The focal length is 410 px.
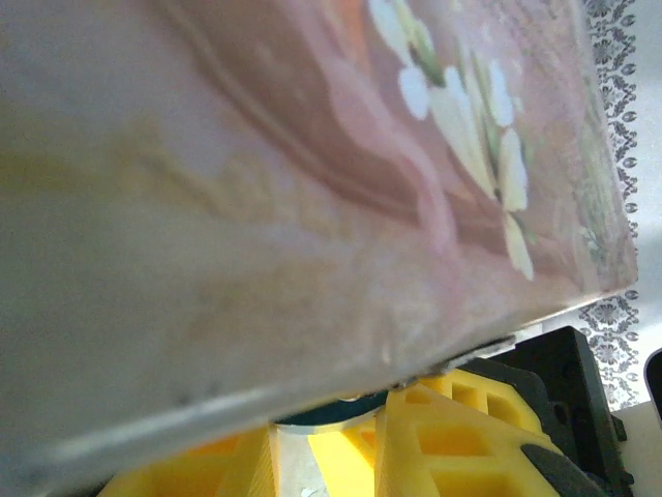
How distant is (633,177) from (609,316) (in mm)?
194

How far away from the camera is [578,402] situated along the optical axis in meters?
0.134

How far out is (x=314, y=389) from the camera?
0.075 metres

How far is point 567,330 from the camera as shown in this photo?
14.8 cm

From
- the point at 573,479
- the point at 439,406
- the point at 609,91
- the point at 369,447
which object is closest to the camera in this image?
the point at 573,479

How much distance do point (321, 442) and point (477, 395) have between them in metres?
0.047

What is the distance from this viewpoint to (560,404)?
131mm

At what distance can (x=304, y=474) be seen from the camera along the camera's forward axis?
0.619 feet

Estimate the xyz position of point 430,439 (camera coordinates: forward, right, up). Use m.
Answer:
(0.072, 0.019, -0.033)

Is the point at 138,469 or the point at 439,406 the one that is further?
the point at 439,406

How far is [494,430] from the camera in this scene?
67 mm

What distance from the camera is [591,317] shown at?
0.587 meters

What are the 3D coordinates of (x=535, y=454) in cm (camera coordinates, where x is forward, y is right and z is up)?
(6.1, 3.2, -3.0)

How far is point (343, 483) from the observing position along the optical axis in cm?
10.8

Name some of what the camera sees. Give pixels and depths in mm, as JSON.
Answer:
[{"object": "padlock", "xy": [318, 417], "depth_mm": 83}]

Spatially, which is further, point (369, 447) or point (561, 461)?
point (369, 447)

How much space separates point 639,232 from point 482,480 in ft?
2.055
